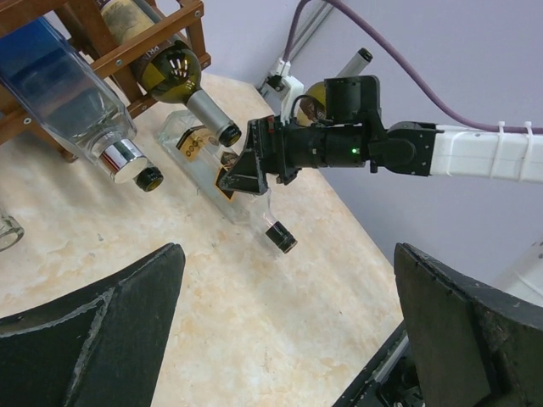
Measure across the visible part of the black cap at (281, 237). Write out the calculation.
Real span: about 4.6 cm
Edge pixels: (271, 226), (291, 248)
Span in pixels = sqrt((291 - 271)^2 + (248 - 226)^2) = 30 px
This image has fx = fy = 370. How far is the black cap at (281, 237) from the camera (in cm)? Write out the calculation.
Distance = focal length * real span / span in pixels = 370 * 4.6 / 30 = 56.7 cm
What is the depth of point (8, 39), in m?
0.286
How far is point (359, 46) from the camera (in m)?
0.918
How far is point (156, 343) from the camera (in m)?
0.118
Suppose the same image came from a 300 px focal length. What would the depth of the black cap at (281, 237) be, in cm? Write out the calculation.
Distance = focal length * real span / span in pixels = 300 * 4.6 / 30 = 46.0 cm
